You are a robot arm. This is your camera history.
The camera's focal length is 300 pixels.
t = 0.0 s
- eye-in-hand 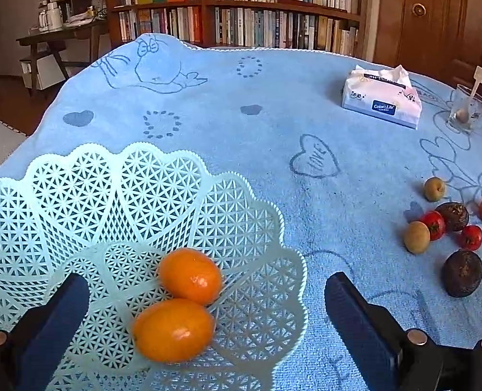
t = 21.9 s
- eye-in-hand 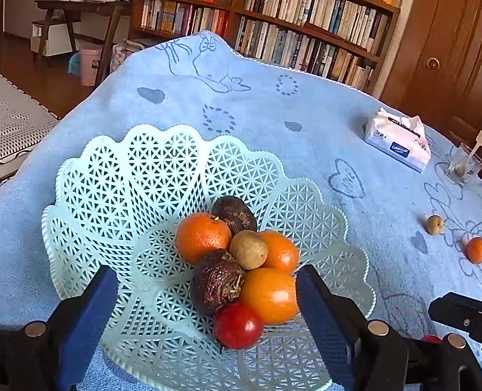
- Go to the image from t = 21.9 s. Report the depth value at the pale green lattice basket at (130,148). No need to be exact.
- 21 centimetres
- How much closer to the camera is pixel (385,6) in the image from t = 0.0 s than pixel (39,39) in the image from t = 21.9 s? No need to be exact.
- 111 centimetres
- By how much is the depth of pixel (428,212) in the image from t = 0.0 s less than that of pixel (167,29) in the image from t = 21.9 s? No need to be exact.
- 144 centimetres
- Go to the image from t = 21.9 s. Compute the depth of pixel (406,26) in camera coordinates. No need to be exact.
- 116 centimetres
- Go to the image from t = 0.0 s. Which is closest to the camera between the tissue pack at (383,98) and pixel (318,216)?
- Pixel (318,216)
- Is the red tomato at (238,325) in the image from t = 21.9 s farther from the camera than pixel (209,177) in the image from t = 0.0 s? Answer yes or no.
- No
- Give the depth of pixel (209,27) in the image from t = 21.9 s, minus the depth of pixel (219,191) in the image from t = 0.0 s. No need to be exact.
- 132 centimetres
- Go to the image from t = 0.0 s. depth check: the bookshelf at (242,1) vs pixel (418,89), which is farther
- The bookshelf at (242,1)
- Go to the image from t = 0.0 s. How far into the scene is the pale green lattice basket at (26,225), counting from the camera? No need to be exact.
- 17 centimetres
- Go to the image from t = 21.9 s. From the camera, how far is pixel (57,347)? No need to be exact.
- 6 centimetres
